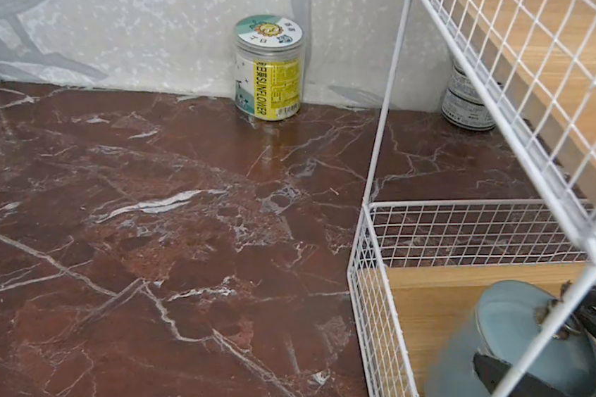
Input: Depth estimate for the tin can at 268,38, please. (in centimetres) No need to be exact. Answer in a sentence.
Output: It's roughly 52 cm from the lens.
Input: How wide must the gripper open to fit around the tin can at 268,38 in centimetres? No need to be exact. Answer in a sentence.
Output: My estimate is 7 cm.
